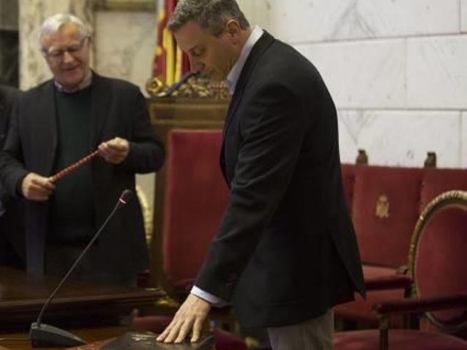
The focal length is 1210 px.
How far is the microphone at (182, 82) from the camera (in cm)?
570.3
